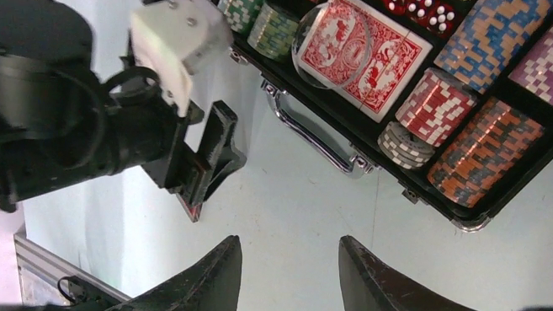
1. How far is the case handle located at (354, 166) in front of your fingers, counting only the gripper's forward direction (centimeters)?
14cm.
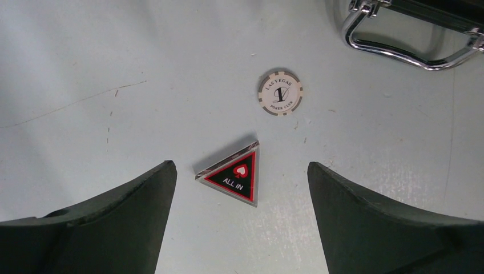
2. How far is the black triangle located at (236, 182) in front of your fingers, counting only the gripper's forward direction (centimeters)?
4cm.
